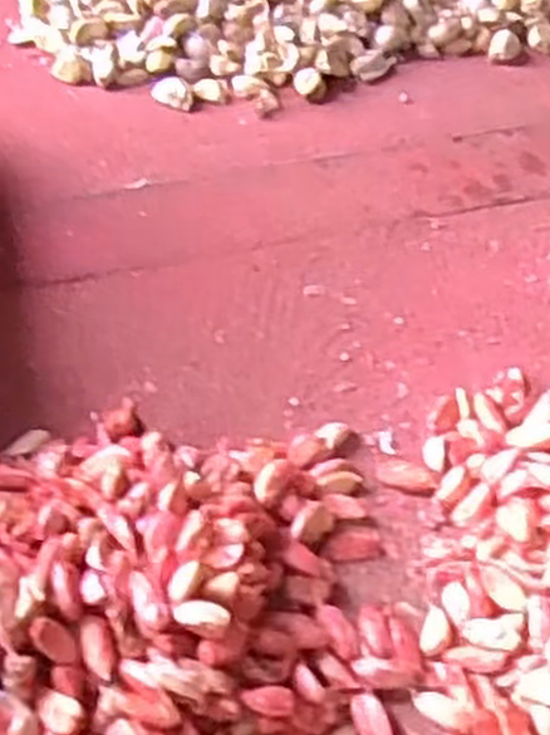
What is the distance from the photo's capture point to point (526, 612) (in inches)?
17.11

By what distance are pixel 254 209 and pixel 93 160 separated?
117 millimetres

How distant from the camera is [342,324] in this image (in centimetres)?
54.7

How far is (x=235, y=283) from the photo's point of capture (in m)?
0.562

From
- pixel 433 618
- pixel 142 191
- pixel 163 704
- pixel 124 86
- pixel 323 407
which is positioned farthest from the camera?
pixel 124 86

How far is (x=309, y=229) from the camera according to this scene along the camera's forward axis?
23.29 inches

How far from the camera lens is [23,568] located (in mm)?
403

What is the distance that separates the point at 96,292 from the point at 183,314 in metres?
0.055

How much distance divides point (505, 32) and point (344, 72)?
0.129 m

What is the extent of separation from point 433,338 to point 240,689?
0.754ft

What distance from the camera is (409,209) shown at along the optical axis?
1.988ft

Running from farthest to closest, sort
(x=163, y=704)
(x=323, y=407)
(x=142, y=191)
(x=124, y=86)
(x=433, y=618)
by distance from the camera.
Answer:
(x=124, y=86), (x=142, y=191), (x=323, y=407), (x=433, y=618), (x=163, y=704)

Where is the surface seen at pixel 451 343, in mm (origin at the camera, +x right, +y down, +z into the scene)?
(99, -14, 543)

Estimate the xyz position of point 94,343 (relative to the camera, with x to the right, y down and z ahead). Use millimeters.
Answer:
(-100, -14, 537)

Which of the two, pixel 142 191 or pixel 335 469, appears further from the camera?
pixel 142 191

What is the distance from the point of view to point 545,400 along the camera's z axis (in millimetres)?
512

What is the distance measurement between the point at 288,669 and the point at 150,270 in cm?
24.8

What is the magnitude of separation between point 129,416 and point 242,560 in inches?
4.58

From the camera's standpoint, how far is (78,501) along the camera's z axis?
0.427 meters

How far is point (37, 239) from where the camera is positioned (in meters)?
0.583

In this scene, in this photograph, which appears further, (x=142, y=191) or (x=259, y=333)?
(x=142, y=191)

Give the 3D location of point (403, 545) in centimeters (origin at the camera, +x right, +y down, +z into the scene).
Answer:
(6.1, 8.2, 46.8)
